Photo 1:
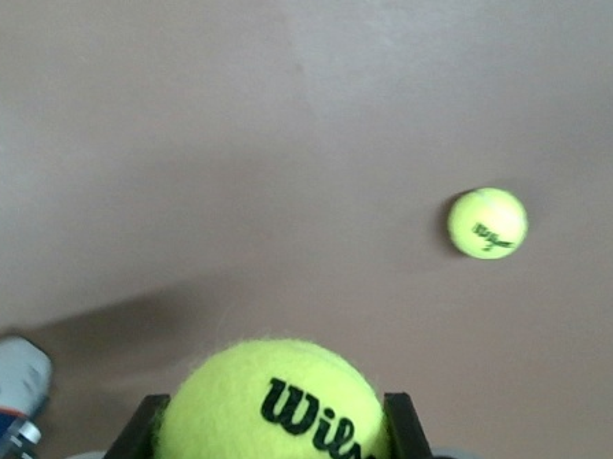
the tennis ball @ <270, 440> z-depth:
117 mm
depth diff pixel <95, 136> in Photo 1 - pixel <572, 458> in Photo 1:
-118 mm
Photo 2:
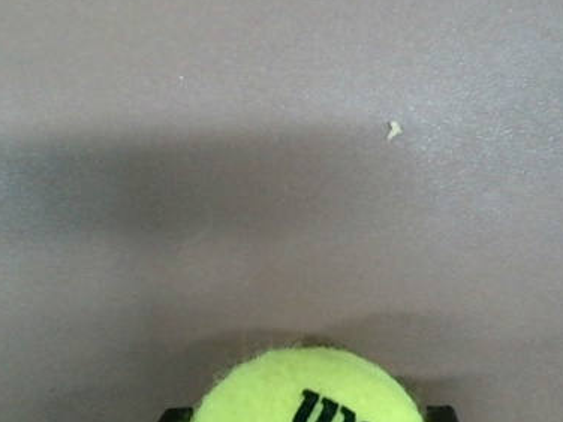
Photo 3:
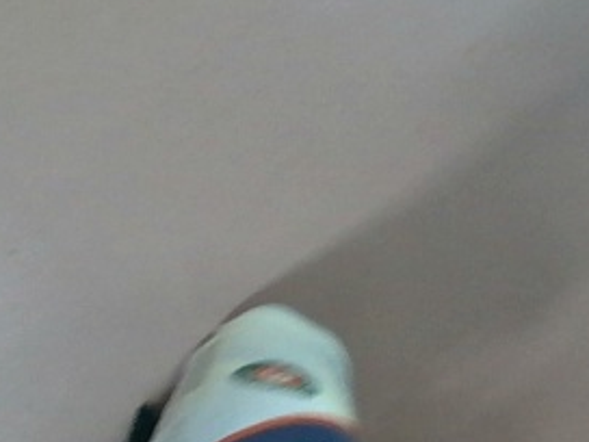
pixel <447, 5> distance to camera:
373 mm
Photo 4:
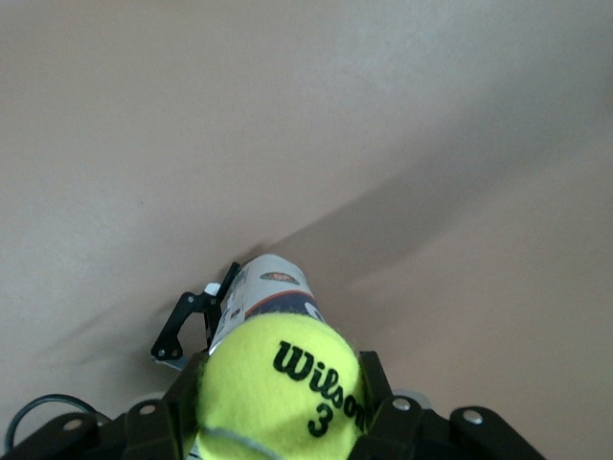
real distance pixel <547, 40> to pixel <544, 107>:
63 mm
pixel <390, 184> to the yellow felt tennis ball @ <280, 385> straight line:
290 mm
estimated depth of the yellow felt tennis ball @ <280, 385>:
117 mm
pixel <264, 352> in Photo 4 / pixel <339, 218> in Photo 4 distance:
264 mm
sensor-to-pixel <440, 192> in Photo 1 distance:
527 mm
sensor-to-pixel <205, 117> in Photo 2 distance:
165 mm
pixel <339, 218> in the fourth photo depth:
379 mm
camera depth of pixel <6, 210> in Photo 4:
355 mm
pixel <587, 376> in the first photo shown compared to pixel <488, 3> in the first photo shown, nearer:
pixel <488, 3> in the first photo shown
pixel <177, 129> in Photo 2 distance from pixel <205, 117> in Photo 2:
9 mm
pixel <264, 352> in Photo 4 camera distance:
124 mm
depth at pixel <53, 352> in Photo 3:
395 mm
